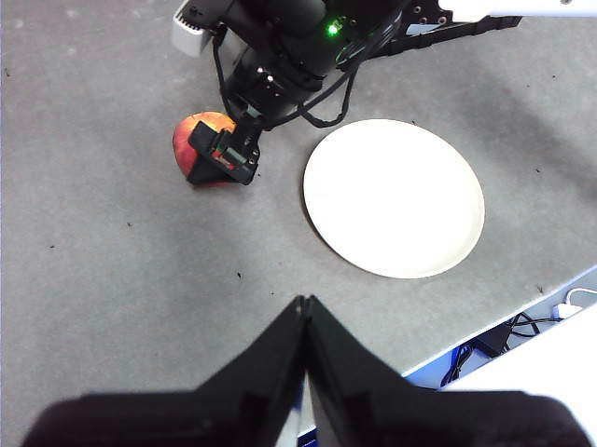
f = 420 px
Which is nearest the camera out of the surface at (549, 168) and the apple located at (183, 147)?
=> The apple located at (183, 147).
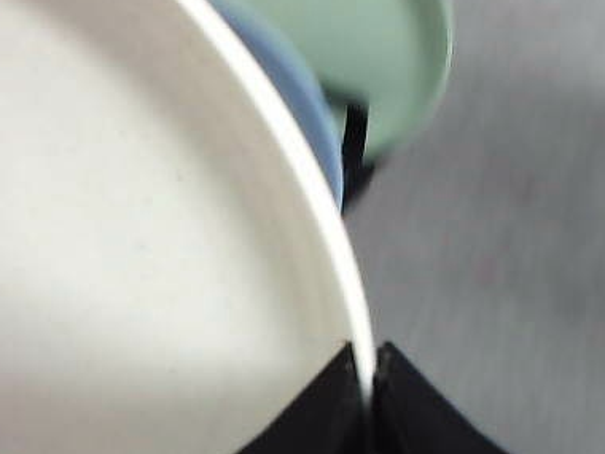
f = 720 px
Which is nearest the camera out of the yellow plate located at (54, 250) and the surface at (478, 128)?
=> The yellow plate located at (54, 250).
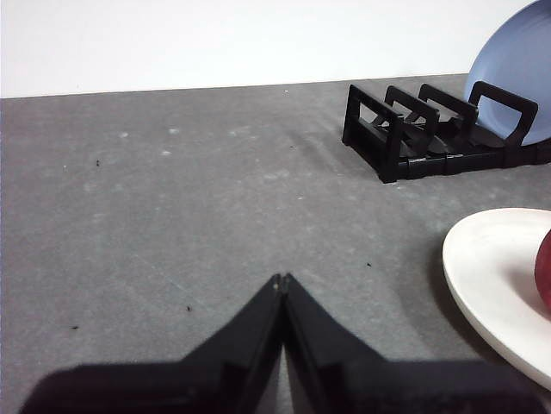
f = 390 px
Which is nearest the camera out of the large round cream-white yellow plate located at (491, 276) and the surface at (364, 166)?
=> The large round cream-white yellow plate located at (491, 276).
